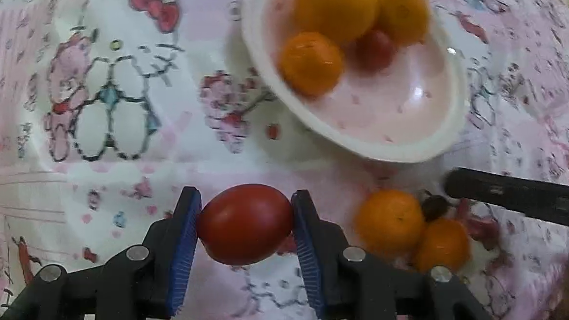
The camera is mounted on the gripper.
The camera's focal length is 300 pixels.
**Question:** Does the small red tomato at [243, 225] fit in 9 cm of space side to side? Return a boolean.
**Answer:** true

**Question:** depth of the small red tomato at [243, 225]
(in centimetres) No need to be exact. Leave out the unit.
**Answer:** 10

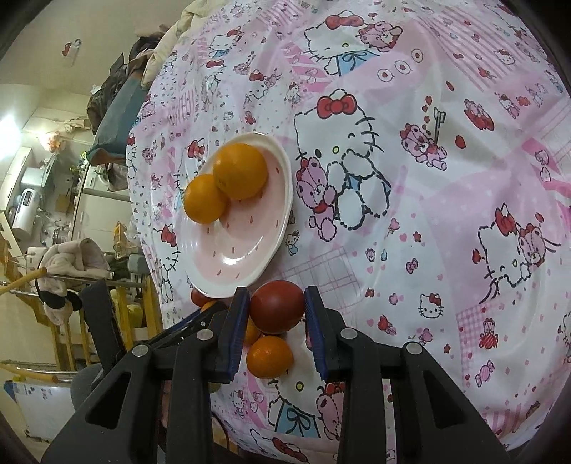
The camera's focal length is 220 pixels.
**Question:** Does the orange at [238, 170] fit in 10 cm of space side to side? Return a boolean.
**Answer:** true

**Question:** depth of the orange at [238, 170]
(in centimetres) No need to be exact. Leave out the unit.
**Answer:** 21

